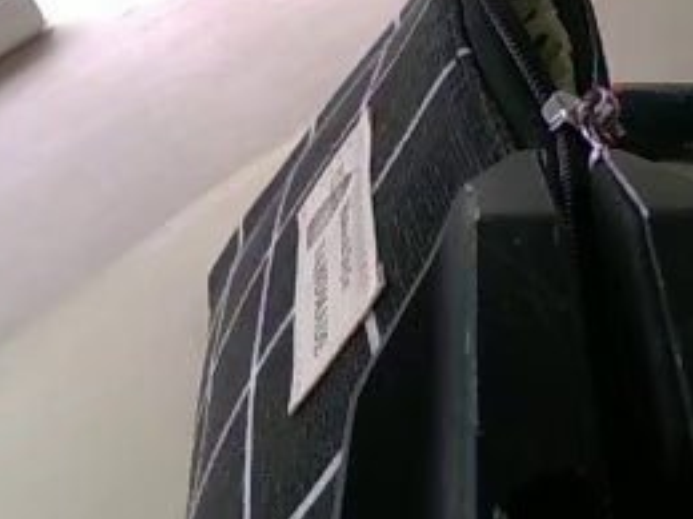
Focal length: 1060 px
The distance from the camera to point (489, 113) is 12 centimeters.
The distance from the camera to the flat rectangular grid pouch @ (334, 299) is 15 centimeters.
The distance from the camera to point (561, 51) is 13 centimeters.
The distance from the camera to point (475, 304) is 7 centimeters.
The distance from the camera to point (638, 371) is 7 centimeters.
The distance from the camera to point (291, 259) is 18 centimeters.
